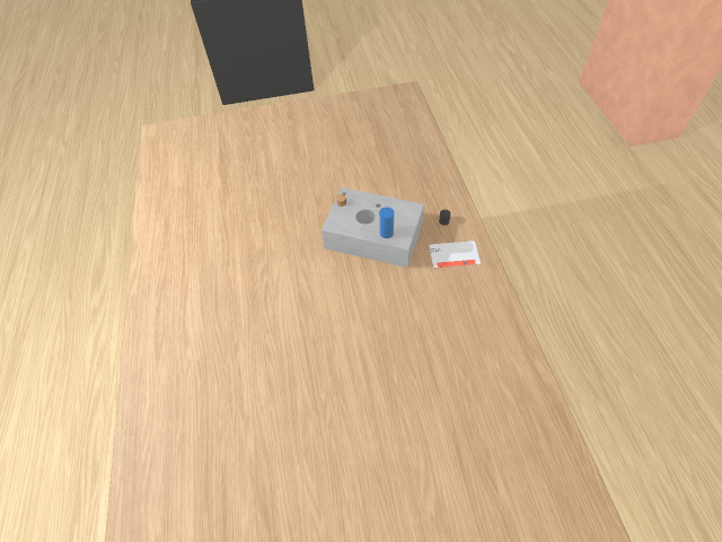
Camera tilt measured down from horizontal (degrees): 54
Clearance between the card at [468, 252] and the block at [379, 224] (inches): 1
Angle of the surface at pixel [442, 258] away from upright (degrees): 90
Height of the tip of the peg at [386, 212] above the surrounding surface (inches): 2
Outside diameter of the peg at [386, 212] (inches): 1
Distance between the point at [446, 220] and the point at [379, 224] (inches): 6
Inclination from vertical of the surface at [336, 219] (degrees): 90
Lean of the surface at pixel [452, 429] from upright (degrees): 90
